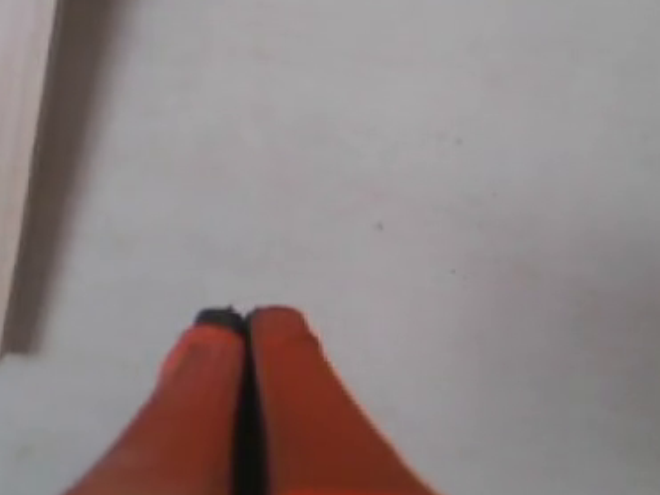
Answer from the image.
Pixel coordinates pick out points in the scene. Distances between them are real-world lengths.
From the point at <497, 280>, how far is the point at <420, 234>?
19mm.
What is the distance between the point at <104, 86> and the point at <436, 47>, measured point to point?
68mm.
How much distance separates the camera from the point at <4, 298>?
175mm.
